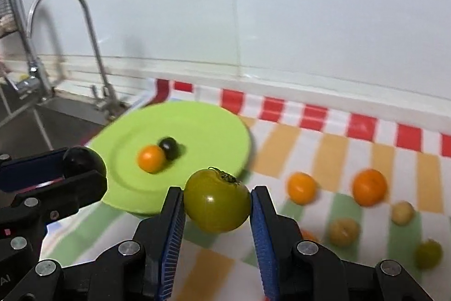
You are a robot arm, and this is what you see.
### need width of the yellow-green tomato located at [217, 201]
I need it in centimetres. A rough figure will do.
Looks like 3 cm.

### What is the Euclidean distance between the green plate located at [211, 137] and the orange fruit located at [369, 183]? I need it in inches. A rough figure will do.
About 8 in, straight-line.

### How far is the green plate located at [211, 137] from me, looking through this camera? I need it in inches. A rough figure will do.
The depth is 15 in.

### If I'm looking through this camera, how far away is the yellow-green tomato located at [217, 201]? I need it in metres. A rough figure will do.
The camera is 0.11 m from the yellow-green tomato located at [217, 201].

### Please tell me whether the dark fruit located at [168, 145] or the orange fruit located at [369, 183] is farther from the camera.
The dark fruit.

